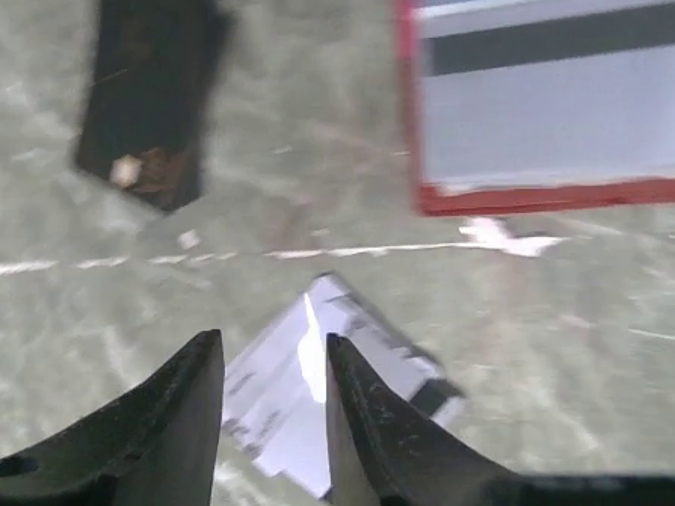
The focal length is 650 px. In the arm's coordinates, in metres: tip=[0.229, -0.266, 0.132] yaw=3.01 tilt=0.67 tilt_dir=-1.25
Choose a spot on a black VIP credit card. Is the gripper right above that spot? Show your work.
Black VIP credit card: at (162, 18)
Where the gripper would land: (387, 232)
Offset right in the picture ≈ -0.093 m
Offset up in the picture ≈ 0.080 m
Picture right, in the arm's axes = (cos(yaw), sin(yaw)) = (cos(3.01), sin(3.01)) = (-0.991, 0.131)
Picture up, in the arm's axes = (-sin(yaw), cos(yaw)) = (-0.131, -0.991)
Move = offset right × picture right + offset up × picture up = -0.093 × (-0.991, 0.131) + 0.080 × (-0.131, -0.991) = (0.082, -0.091) m
Goal = tip + move = (0.229, -0.266) + (0.082, -0.091) = (0.311, -0.357) m
Length of the move = √(0.082² + (-0.091)²) = 0.122 m
Lined up (within 0.02 m)? 0.122 ≥ 0.02, so no
